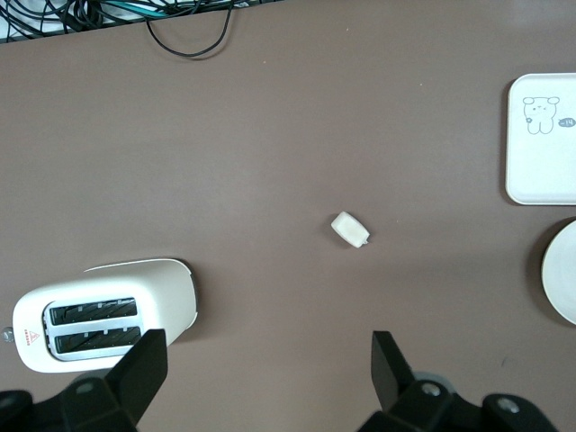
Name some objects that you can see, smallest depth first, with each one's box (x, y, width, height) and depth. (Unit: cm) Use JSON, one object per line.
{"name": "small white plastic object", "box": [13, 258, 184, 115], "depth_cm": 51.9}
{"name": "small white plastic object", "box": [331, 212, 38, 36], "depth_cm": 59.4}
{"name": "white rectangular tray", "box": [506, 73, 70, 132], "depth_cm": 59.5}

